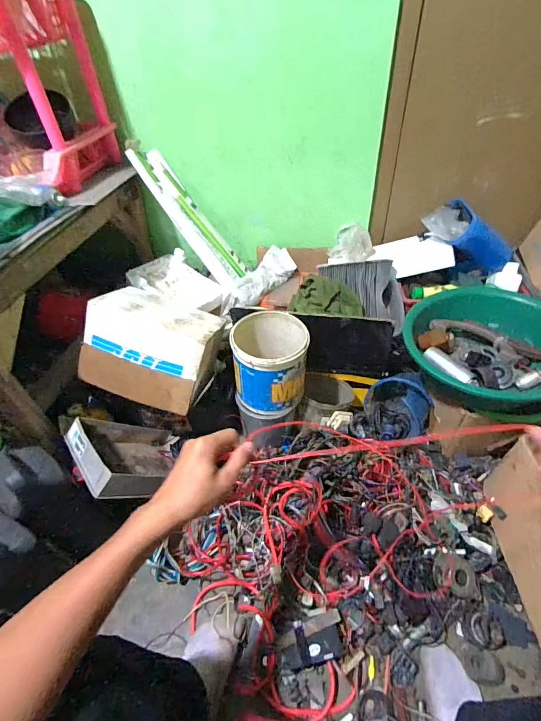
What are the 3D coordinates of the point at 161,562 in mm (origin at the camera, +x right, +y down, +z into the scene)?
(-231, 428, 741)

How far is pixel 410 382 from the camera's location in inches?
36.93

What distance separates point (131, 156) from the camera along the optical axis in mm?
927

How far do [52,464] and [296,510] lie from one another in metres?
0.507

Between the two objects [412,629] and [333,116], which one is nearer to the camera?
[412,629]

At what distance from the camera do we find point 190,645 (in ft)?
2.201

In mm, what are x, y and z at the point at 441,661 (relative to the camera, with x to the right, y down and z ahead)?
(308, 544, 633)

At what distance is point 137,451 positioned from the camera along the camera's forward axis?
922 mm

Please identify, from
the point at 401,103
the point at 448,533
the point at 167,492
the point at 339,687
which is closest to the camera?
the point at 167,492

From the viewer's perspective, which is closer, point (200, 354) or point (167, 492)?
point (167, 492)

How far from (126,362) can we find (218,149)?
646 mm

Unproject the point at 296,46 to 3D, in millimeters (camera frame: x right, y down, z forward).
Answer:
(60, -728, 813)

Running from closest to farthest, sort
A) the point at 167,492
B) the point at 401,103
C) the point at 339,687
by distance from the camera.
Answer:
the point at 167,492 < the point at 339,687 < the point at 401,103

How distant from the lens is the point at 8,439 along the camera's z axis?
0.710 metres

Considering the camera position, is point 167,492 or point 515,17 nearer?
point 167,492

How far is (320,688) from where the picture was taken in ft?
2.071

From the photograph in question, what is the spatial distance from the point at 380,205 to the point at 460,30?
1.278ft

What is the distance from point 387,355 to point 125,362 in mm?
646

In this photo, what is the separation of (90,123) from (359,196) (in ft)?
2.575

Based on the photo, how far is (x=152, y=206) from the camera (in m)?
1.084

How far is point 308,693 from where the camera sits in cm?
62.4

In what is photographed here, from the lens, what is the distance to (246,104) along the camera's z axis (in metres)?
0.900

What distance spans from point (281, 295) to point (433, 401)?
0.525m
